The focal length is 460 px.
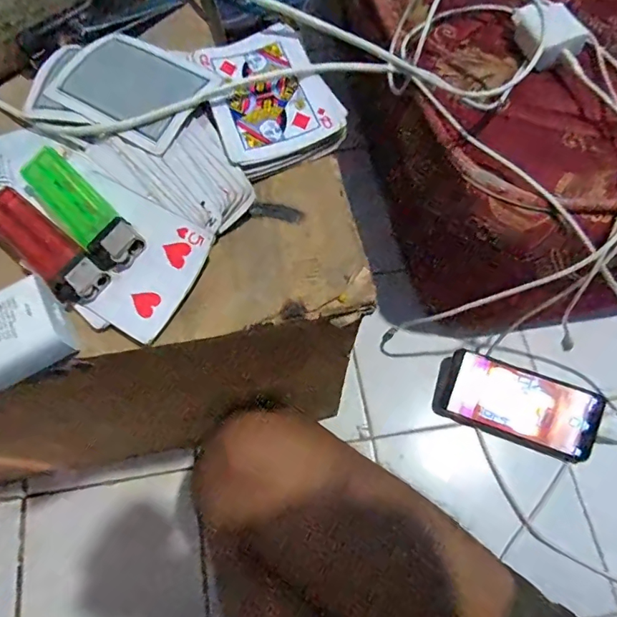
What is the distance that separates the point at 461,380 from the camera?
1.729 feet

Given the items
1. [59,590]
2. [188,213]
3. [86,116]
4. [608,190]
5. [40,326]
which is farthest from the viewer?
[59,590]

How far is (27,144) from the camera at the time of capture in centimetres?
26.0

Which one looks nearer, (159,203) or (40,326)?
(40,326)

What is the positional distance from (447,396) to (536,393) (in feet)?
0.31

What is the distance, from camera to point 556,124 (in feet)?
1.39

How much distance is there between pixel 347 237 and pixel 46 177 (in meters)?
0.16

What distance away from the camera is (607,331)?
560 mm

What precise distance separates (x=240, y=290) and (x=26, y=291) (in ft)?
0.32

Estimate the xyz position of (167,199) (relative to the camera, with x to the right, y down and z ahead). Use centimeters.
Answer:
(-7.3, -5.6, 23.5)

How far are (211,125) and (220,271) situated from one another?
83 millimetres

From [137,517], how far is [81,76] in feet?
1.45

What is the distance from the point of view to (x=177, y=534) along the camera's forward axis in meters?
0.50

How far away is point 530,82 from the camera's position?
43.4 cm

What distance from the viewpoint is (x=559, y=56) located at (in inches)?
17.13

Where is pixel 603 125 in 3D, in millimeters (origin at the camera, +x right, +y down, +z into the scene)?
(255, -158, 419)

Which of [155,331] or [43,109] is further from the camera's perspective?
[43,109]

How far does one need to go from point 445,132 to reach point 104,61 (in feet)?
0.93

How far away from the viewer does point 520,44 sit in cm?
46.3

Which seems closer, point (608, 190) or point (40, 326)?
point (40, 326)

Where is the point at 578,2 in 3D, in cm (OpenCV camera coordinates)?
(27.8, -31.6, 50.2)

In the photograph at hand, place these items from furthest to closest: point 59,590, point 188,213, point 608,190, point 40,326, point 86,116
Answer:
point 59,590 > point 608,190 > point 86,116 > point 188,213 > point 40,326

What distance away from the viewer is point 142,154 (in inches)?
9.70
